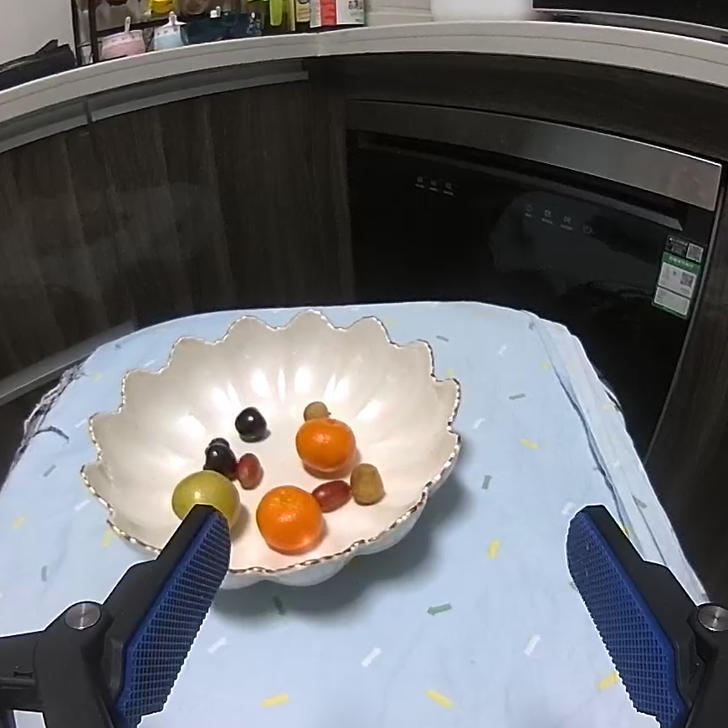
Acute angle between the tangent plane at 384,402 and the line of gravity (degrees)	45
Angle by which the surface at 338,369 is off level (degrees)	45
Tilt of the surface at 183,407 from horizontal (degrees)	47
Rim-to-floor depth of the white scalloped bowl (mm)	58
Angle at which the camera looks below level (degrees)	35
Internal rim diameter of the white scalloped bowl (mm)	268
